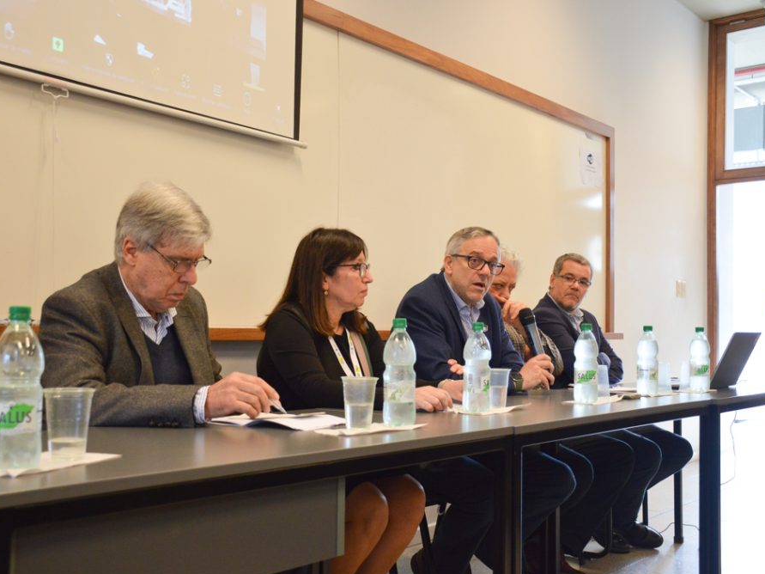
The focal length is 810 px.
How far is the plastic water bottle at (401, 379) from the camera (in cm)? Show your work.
Opposite edges: (399, 317), (399, 426)
Actual size ~ 23.9 cm
Size in the image = 426 - 317 = 109 px
Depth = focal length * actual size / size in the image = 810 * 23.9 / 109 = 177.6 cm
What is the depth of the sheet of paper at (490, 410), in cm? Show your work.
Opposite edges: (449, 410), (523, 408)
Actual size ~ 18.9 cm
Size in the image = sqrt((523 - 449)**2 + (410 - 408)**2) = 74 px
Depth = focal length * actual size / size in the image = 810 * 18.9 / 74 = 206.9 cm
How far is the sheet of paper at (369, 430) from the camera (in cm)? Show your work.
Opposite edges: (321, 434), (423, 423)
Actual size ~ 20.3 cm
Size in the image = sqrt((423 - 321)**2 + (434 - 423)**2) = 103 px
Depth = focal length * actual size / size in the image = 810 * 20.3 / 103 = 159.6 cm
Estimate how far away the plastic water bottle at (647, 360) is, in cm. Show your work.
Opposite edges: (647, 325), (646, 396)
Actual size ~ 24.3 cm
Size in the image = sqrt((647 - 646)**2 + (396 - 325)**2) = 71 px
Depth = focal length * actual size / size in the image = 810 * 24.3 / 71 = 277.2 cm
